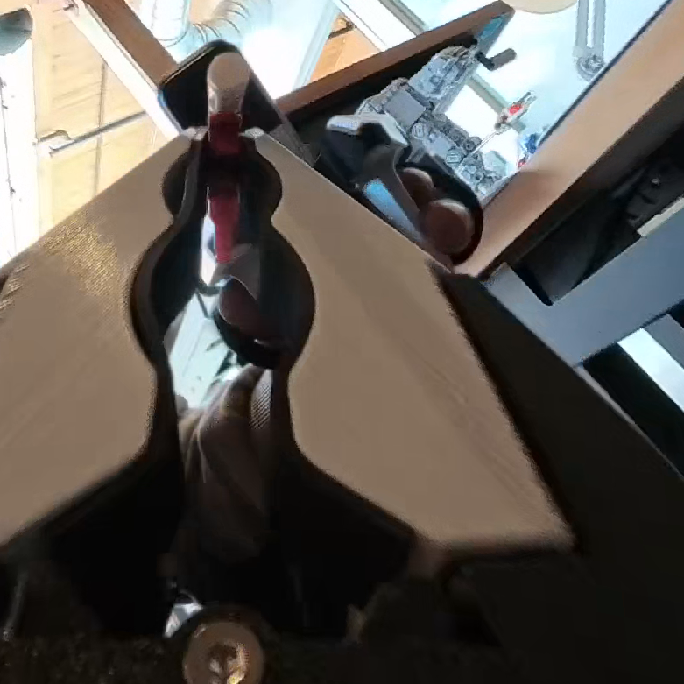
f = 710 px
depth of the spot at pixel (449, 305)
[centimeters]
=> It's 9.5 centimeters away.
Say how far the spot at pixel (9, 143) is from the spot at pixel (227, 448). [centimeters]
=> 453.6 centimeters or so.
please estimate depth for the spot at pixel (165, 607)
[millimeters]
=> The camera is 361 millimeters from the spot at pixel (165, 607).
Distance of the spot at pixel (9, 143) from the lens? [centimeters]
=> Somewhere near 418.8 centimeters.
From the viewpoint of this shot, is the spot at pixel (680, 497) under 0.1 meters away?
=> yep
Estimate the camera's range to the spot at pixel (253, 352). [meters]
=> Roughly 0.304 meters.
